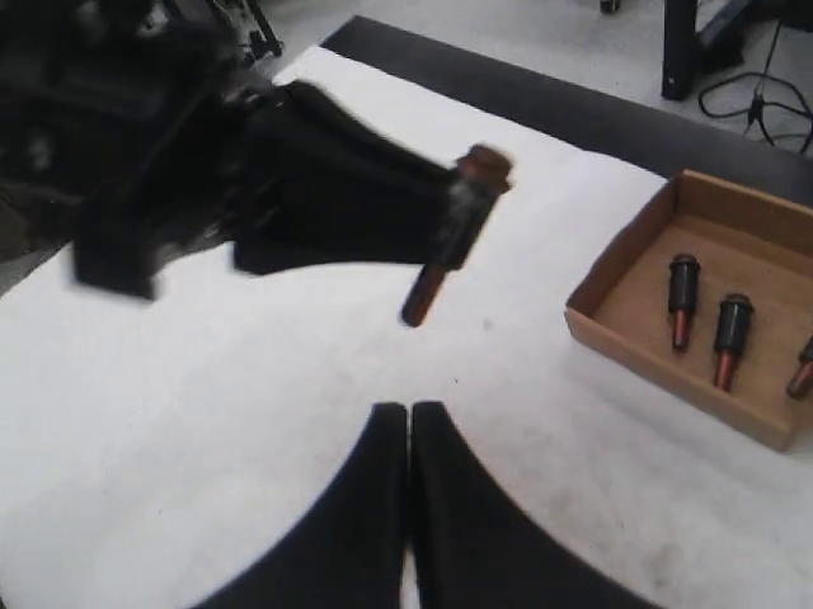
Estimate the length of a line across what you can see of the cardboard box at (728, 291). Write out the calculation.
True size ≈ 15.8 cm
Edge pixels: (672, 393), (780, 200)
Size in the image = √((780 - 672)² + (393 - 200)²) = 221 px
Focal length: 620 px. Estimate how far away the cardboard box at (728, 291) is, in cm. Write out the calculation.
Depth = focal length · true size / size in the image = 620 · 15.8 / 221 = 44.3 cm
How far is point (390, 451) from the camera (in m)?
0.10
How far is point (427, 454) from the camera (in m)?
0.10
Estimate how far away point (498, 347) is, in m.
0.48
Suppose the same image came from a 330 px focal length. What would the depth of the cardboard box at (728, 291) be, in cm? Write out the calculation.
Depth = focal length · true size / size in the image = 330 · 15.8 / 221 = 23.6 cm
